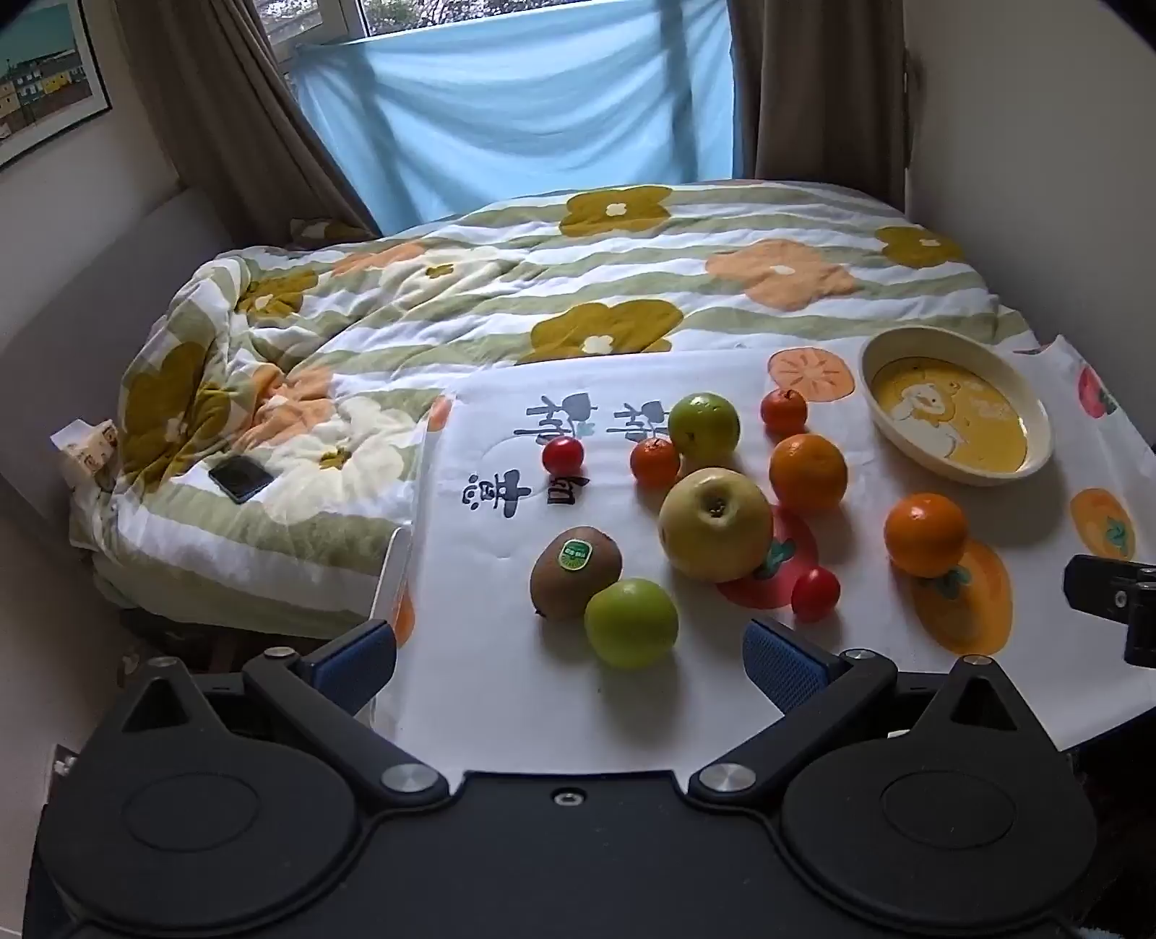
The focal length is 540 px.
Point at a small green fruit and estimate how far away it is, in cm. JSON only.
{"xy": [631, 623], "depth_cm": 28.6}
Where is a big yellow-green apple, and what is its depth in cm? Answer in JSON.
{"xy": [716, 524], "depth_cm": 30.3}
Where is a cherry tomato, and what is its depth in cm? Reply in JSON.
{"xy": [815, 593], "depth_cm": 29.8}
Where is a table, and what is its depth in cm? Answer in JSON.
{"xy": [506, 723], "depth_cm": 30.0}
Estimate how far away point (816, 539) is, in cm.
34.4
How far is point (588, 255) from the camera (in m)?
1.042
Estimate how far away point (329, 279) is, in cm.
110.7
